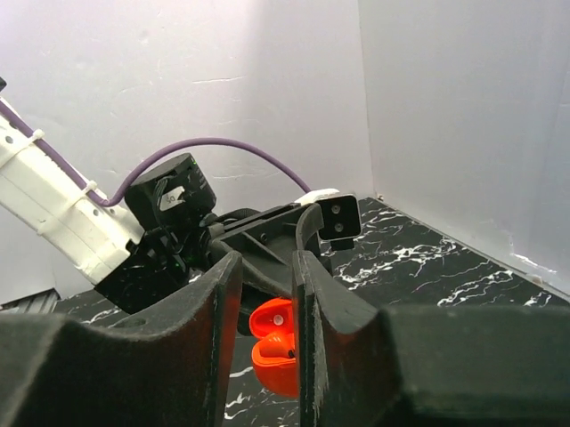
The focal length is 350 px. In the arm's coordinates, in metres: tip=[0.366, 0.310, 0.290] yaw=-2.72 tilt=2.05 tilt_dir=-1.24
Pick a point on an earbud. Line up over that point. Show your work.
Earbud: pixel (276, 344)
Going straight down, the gripper lands at: (289, 369)
Gap right in the image ≈ -0.005 m
Gap up in the image ≈ 0.010 m
Image right, in the arm's axes = (cos(yaw), sin(yaw)) = (cos(-2.72), sin(-2.72)) = (-0.912, -0.409)
Image up, in the arm's axes = (-sin(yaw), cos(yaw)) = (0.409, -0.912)
Move = gap right × image right + gap up × image up = -0.005 × (-0.912, -0.409) + 0.010 × (0.409, -0.912) = (0.009, -0.007) m
Goal = tip + move = (0.366, 0.310) + (0.009, -0.007) = (0.375, 0.303) m
Distance to move = √(0.009² + (-0.007)²) = 0.011 m
Lined up before the move (within 0.02 m)? 0.011 < 0.02, so yes
